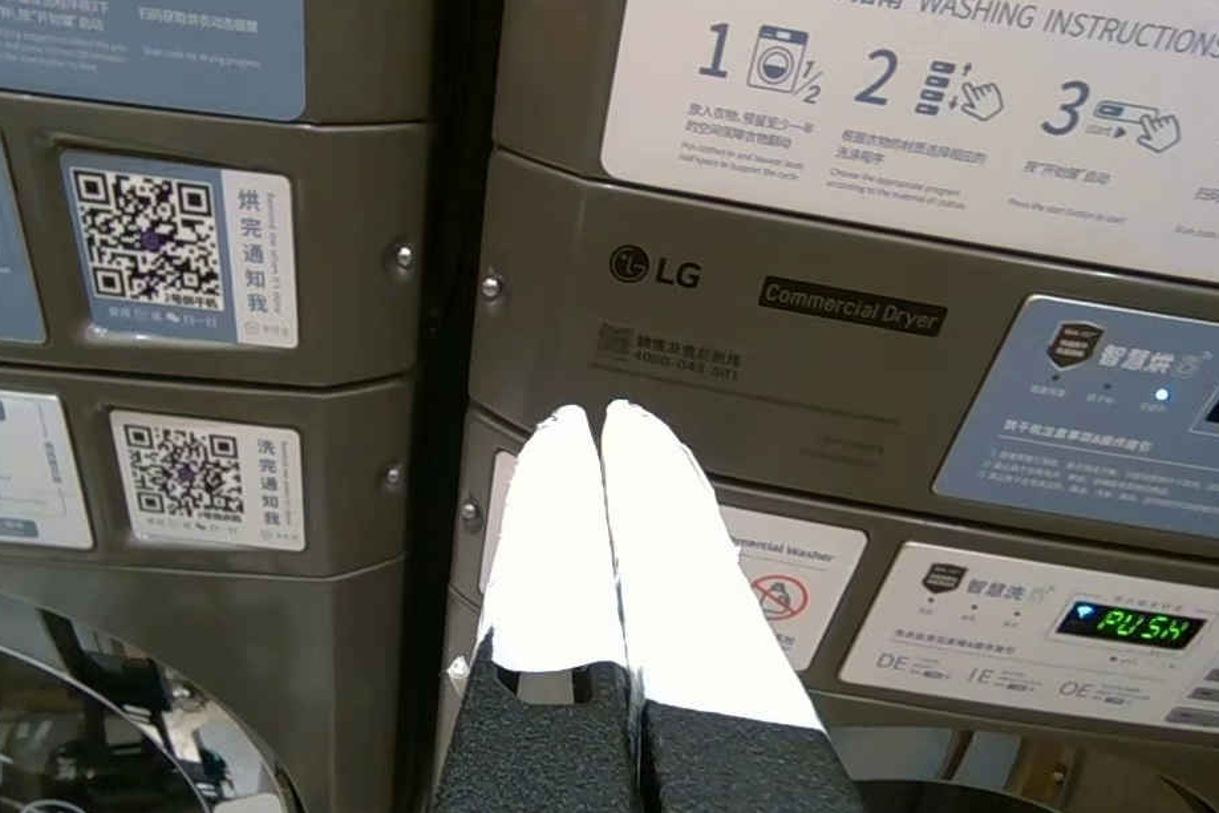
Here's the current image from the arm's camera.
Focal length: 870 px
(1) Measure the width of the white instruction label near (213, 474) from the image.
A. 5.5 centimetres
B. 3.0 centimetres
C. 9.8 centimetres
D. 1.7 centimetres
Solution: C
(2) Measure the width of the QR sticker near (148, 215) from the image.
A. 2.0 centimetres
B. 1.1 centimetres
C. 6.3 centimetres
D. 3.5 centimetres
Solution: C
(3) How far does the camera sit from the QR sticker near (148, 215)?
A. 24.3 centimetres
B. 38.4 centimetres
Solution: B
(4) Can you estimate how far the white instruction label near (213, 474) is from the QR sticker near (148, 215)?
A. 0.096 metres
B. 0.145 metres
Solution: B
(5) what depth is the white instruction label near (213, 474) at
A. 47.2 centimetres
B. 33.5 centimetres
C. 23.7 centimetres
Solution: A
